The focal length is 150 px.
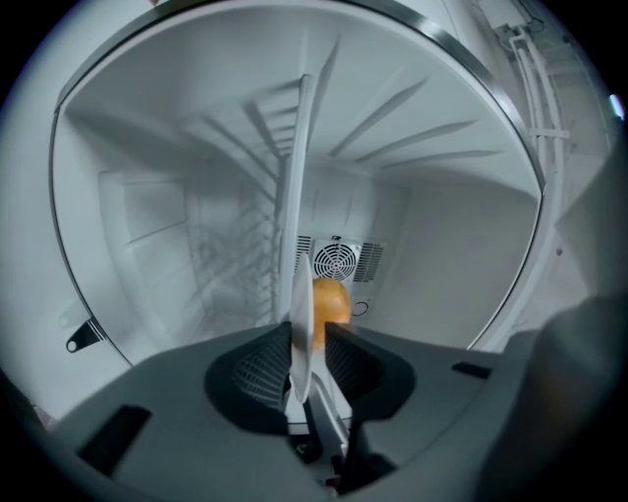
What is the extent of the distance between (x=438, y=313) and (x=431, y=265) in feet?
0.248

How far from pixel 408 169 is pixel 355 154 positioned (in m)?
0.073

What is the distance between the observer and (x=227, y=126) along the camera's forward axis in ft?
0.341

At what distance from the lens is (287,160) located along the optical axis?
20.2cm

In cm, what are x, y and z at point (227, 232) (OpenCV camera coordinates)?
(-15.0, -3.2, 23.4)

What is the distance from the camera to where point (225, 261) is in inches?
9.99

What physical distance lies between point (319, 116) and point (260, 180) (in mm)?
152

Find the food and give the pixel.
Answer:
(332, 302)

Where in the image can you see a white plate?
[303,333]

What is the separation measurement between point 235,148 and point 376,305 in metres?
0.410

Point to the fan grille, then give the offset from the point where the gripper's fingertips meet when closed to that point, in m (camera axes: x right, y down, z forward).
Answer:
[338,260], offset (0.037, -0.037, 0.161)

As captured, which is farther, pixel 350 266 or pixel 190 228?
pixel 350 266

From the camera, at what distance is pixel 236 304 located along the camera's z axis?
29.4cm

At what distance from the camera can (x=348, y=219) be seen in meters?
0.250

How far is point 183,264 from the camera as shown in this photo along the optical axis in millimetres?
185

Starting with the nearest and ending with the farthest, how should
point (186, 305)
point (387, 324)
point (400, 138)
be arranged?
point (400, 138) < point (186, 305) < point (387, 324)

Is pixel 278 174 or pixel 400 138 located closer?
pixel 400 138

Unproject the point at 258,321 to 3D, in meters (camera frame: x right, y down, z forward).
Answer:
(-0.127, 0.162, 0.311)

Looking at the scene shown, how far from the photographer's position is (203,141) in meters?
0.135

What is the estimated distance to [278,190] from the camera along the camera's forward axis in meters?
0.219
